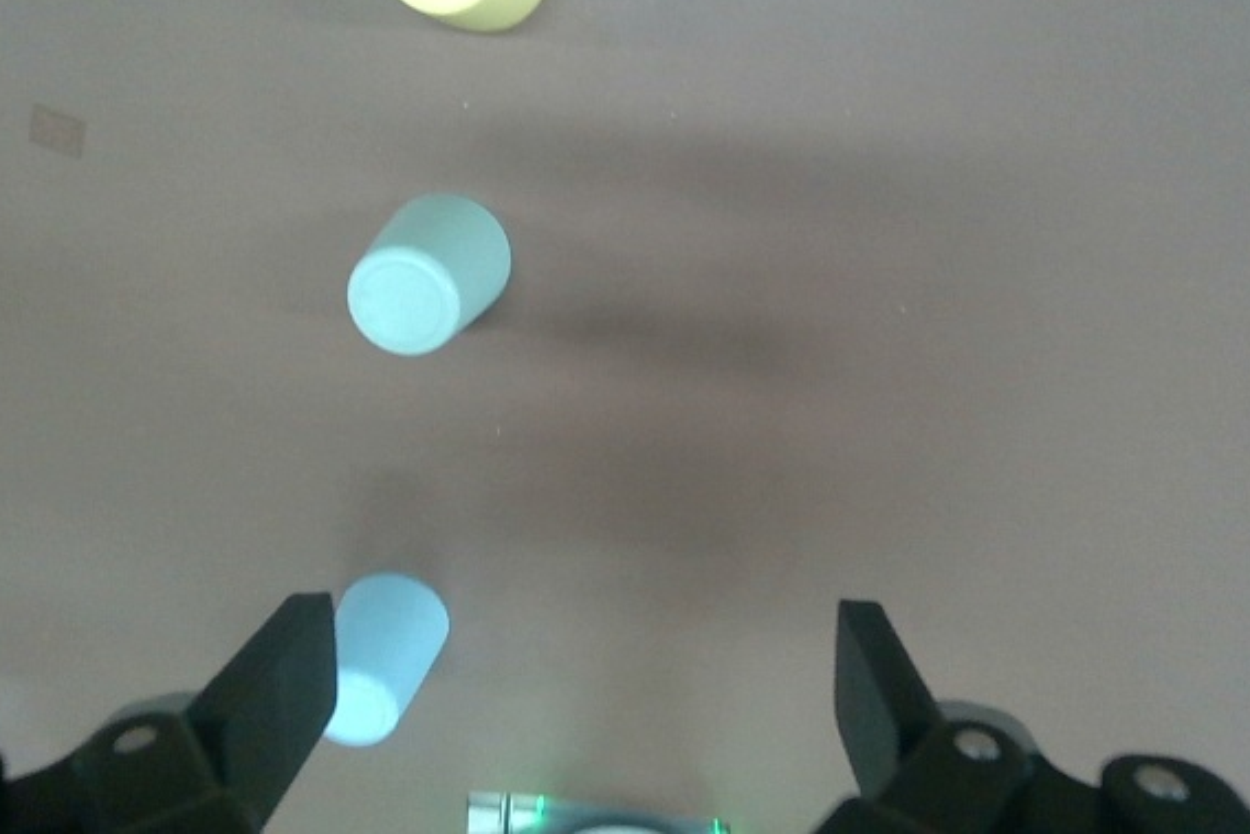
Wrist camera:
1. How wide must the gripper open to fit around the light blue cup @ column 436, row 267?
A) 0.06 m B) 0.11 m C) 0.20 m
A) 0.06 m
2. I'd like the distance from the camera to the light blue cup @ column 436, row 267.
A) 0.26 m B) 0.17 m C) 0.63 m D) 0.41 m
D) 0.41 m
